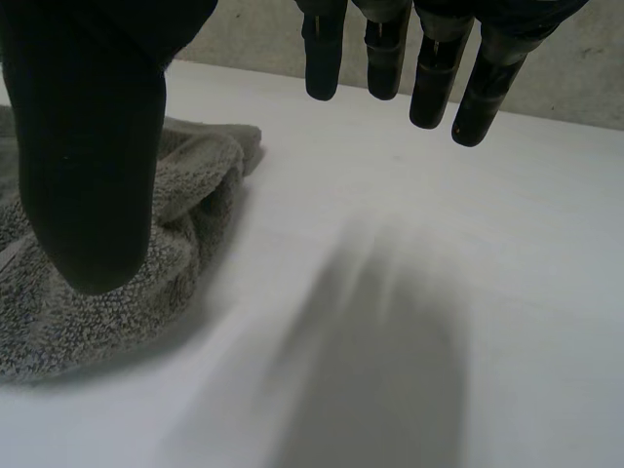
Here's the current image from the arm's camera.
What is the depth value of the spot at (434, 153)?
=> 465 millimetres
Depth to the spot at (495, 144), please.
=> 514 millimetres
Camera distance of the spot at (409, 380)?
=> 187 millimetres
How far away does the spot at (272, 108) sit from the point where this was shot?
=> 583 millimetres
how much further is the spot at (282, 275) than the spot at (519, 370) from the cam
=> 52 millimetres
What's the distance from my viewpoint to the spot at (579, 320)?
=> 233 millimetres
